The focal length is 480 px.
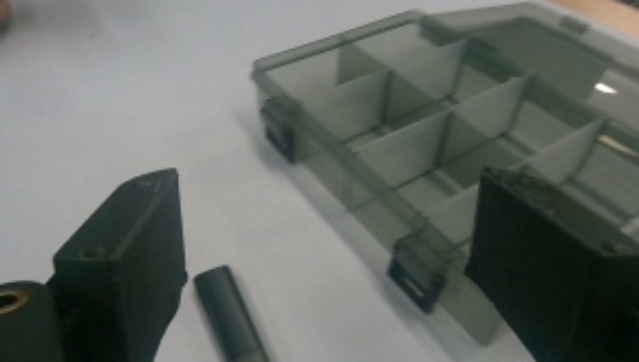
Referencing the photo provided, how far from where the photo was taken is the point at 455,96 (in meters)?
0.337

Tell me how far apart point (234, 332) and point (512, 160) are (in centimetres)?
15.2

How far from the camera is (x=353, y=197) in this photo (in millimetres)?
242

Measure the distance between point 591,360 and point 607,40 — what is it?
1.229 ft

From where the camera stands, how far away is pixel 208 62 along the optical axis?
362mm

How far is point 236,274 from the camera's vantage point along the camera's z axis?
22.7cm

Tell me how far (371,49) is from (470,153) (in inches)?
4.22

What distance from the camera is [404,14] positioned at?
33.5 centimetres

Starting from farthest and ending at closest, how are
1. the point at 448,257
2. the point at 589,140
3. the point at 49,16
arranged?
1. the point at 49,16
2. the point at 589,140
3. the point at 448,257

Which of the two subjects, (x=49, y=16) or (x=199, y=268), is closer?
(x=199, y=268)

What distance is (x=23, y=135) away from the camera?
0.298 m

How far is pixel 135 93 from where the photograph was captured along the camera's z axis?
333 millimetres

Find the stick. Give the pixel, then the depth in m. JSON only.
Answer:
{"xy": [236, 332], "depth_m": 0.194}

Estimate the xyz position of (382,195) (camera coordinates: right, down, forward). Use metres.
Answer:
(0.028, 0.007, 0.215)

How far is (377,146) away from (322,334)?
9.2 cm

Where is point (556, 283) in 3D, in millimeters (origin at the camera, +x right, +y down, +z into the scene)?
(40, 18, 82)

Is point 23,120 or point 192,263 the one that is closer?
point 192,263

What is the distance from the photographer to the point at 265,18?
0.416 m
